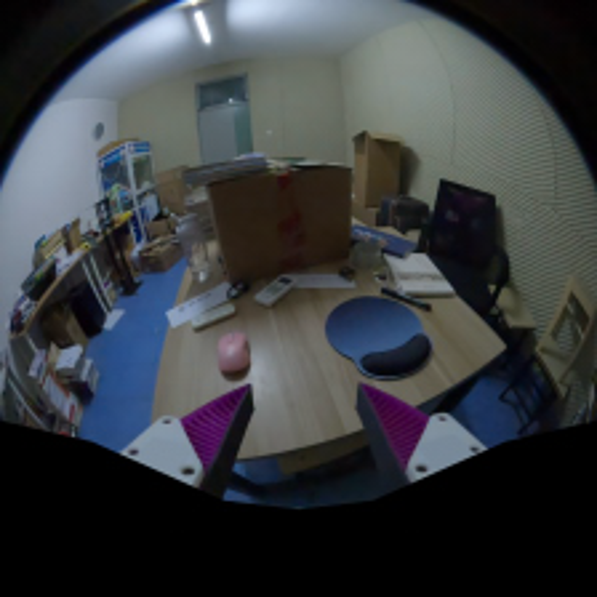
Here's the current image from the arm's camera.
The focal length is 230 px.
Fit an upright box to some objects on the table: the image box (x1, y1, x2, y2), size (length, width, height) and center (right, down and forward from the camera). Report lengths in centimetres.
1. pink computer mouse: [219, 333, 251, 373]; [8.3, 5.7, 3.3]; [-12.9, 11.1, 45.0] cm
2. blue mouse pad: [325, 296, 432, 378]; [23.2, 21.6, 2.2]; [18.3, 6.8, 48.0] cm

